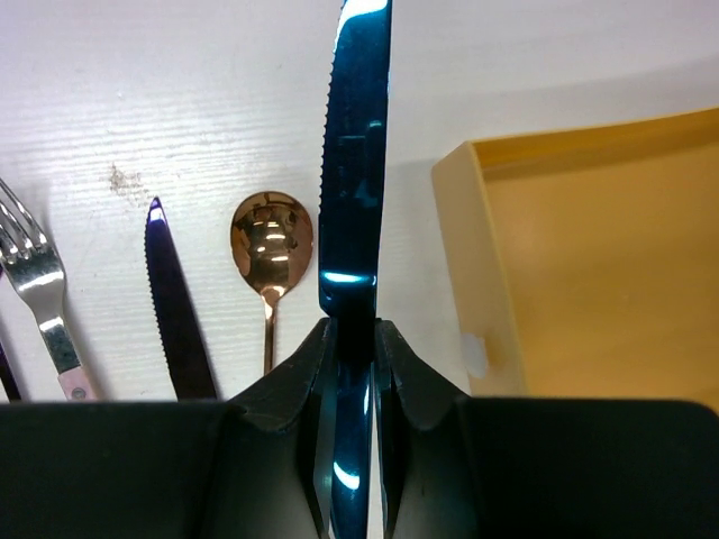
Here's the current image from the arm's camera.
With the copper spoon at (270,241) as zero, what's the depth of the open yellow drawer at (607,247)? Something like 42 millimeters.
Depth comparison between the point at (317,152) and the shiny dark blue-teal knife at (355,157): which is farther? The point at (317,152), by depth.
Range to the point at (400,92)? 227 millimeters, roughly.
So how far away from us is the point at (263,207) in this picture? About 198 millimeters.
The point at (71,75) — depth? Somewhere near 209 millimeters.
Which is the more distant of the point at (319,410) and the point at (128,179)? The point at (128,179) is the more distant one.
